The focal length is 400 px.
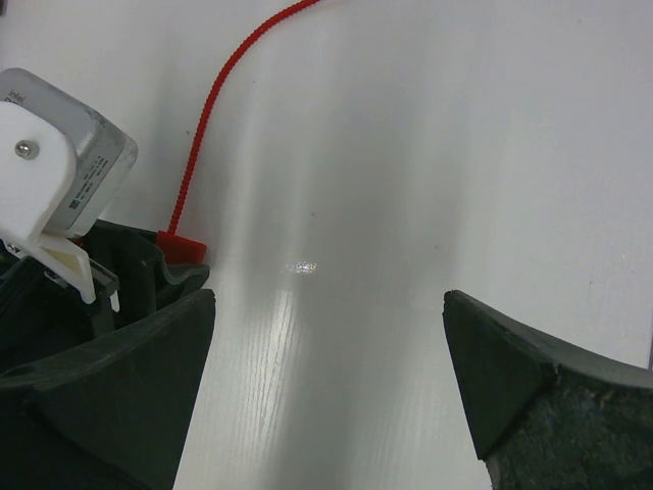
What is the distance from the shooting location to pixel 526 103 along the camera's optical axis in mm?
297

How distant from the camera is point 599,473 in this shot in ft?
0.219

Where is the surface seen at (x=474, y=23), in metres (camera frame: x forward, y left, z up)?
(0.299, -0.109, 0.170)

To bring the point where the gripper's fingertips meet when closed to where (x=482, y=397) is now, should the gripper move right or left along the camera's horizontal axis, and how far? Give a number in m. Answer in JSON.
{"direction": "right", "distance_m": 0.043}

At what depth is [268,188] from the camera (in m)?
0.293

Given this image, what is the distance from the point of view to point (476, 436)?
116mm

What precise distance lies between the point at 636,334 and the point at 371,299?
0.199 meters

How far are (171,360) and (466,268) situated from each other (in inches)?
9.20

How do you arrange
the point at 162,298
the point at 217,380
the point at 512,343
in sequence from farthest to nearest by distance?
the point at 217,380 → the point at 162,298 → the point at 512,343

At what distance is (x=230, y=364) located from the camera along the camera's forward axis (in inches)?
11.41

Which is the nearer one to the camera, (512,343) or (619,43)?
(512,343)

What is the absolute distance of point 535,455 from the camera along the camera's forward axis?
0.083 m

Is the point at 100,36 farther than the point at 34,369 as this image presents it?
Yes

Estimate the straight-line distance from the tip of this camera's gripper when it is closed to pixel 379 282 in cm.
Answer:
14.8

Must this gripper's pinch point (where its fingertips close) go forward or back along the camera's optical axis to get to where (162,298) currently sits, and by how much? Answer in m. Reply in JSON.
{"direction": "forward", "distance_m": 0.054}

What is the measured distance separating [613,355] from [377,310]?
180 mm

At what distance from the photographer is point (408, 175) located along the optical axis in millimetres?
295

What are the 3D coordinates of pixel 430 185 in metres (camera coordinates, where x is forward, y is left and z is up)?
(0.295, -0.074, 0.047)

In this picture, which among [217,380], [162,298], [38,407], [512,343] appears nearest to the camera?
[38,407]

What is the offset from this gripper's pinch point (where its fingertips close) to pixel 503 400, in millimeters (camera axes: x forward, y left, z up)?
(-51, -44, -19)

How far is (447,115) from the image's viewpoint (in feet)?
0.972

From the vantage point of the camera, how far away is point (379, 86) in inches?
11.66

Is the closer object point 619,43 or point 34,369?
point 34,369

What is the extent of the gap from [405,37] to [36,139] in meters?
0.263

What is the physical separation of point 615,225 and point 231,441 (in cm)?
32.7

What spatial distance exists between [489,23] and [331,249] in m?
0.208

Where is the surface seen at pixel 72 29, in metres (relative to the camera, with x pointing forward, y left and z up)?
(0.294, 0.192, 0.164)
